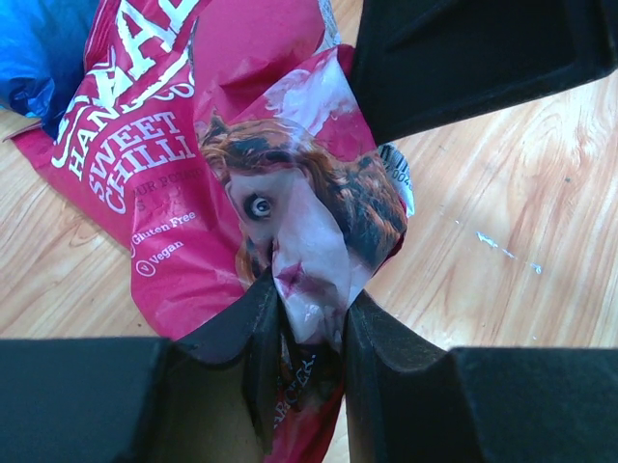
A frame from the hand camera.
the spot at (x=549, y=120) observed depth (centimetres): 24.5
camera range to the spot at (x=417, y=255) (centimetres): 20.7
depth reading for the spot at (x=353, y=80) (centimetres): 10.8
